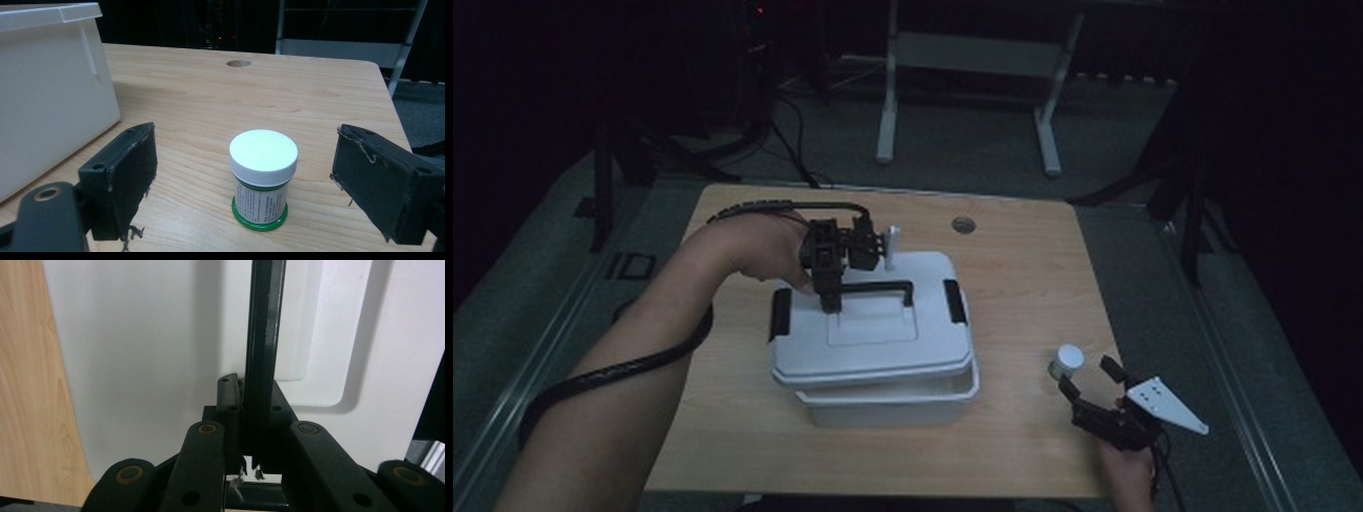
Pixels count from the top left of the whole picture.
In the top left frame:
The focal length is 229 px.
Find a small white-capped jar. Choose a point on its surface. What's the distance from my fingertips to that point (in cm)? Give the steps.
Where the fingertips would meet: at (240, 139), depth ≈ 11.2 cm
Small white-capped jar: at (262, 178), depth ≈ 12.3 cm
Forward = object depth - fingertip depth = 12.3 - 11.2 = 1.1 cm
Right of the fingertips ≈ 1.3 cm
Down from the fingertips ≈ 2.2 cm
Total distance = √(forward² + right² + down²) = √(1.1² + 1.3² + 2.2²) = 2.8 cm
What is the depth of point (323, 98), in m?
0.311
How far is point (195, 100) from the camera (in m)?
0.322
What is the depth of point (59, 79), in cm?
19.6
